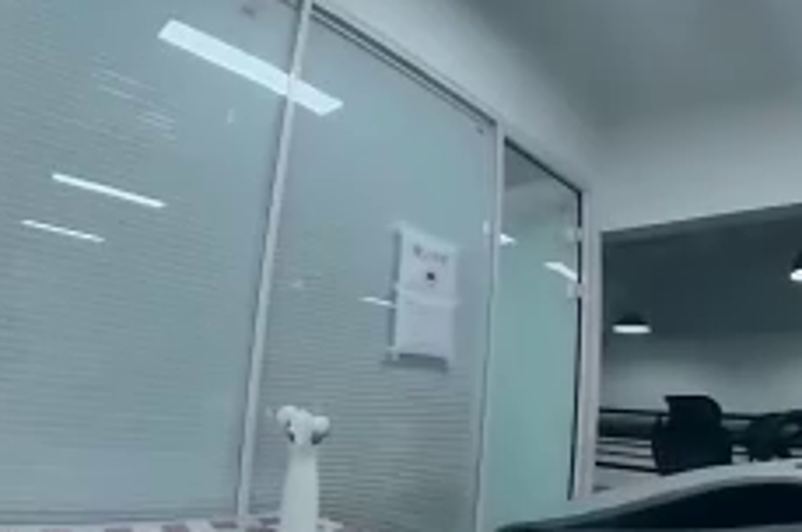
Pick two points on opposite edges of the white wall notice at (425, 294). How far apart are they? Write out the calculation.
Actual size ≈ 44.7 cm
Edge pixels: (422, 357), (428, 235)
Size in pixels = √((428 - 422)² + (357 - 235)²) = 122 px
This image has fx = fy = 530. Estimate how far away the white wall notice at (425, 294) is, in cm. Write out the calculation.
Depth = focal length · actual size / size in pixels = 530 · 44.7 / 122 = 194.2 cm
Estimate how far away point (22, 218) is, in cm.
104.2
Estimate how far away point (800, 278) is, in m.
3.29
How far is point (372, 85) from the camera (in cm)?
179.9
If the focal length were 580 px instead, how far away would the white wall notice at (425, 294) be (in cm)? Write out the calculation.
Depth = focal length · actual size / size in pixels = 580 · 44.7 / 122 = 212.5 cm
